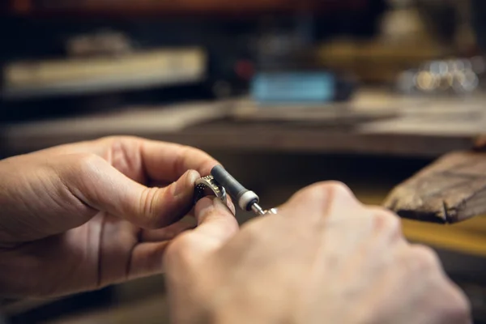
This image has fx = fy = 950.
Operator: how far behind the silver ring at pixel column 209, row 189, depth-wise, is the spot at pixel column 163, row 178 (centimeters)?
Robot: 10.1cm
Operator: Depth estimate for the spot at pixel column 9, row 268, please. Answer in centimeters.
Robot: 58.4cm
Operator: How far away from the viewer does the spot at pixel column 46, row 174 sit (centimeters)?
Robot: 54.2cm
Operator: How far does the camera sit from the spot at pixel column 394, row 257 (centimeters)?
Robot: 40.7cm
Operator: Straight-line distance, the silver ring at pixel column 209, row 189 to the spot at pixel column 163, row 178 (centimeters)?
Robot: 10.7cm
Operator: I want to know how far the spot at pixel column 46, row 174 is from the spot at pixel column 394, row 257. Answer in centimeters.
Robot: 22.5cm
